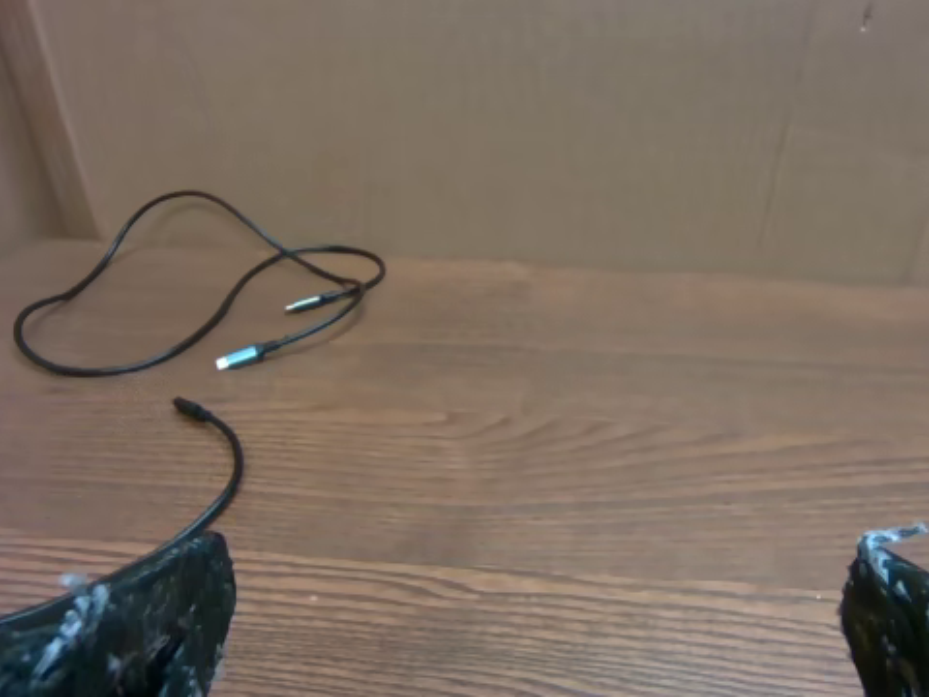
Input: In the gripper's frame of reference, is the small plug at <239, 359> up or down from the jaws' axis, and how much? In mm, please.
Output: down 129mm
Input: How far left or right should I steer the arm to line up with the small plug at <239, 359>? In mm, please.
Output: left 220mm
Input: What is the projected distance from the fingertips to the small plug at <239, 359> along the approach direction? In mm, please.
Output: 325mm
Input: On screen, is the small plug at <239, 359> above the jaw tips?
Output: yes
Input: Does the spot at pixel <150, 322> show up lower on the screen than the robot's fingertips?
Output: no
